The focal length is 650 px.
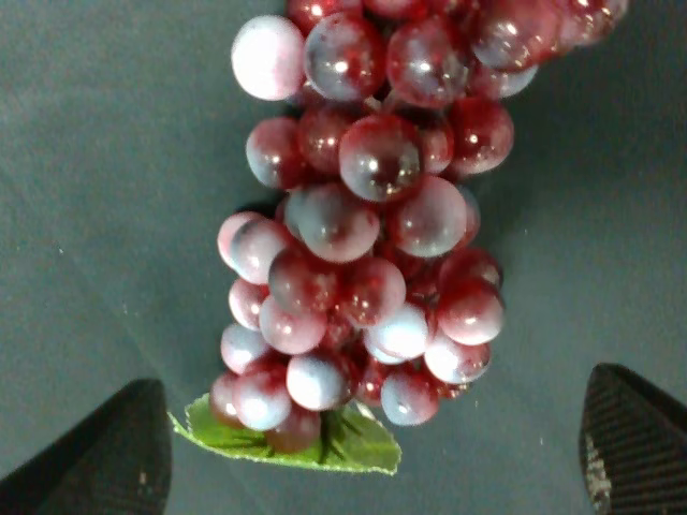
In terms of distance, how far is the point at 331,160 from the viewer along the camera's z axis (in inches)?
5.97

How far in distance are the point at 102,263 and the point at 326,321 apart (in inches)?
3.10

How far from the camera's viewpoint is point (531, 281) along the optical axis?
23.4 centimetres

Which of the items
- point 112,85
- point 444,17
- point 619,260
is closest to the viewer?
point 444,17

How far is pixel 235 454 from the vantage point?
0.203 m

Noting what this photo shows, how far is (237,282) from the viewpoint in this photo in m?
0.192

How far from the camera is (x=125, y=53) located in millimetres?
174

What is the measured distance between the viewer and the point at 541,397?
267mm

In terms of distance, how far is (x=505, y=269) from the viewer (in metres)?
0.230

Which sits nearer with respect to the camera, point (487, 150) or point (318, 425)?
point (487, 150)

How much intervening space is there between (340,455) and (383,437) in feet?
0.059

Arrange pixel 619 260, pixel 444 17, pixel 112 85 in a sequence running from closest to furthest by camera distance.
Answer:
pixel 444 17 → pixel 112 85 → pixel 619 260

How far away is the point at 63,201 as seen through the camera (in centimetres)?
19.5

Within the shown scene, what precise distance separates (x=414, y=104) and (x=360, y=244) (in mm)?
35

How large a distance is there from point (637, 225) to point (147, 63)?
0.546 ft

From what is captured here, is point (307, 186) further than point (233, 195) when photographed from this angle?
No

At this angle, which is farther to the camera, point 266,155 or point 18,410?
point 18,410

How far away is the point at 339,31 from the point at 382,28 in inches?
0.40

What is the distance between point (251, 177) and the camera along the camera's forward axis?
198mm

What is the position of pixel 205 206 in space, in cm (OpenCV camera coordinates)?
(-4.5, -1.7, 20.1)

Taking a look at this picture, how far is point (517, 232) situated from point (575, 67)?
56 millimetres

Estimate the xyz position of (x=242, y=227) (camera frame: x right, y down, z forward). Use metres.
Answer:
(-0.030, -0.009, 0.180)

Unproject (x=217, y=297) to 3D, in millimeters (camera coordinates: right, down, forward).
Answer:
(-45, 12, 220)
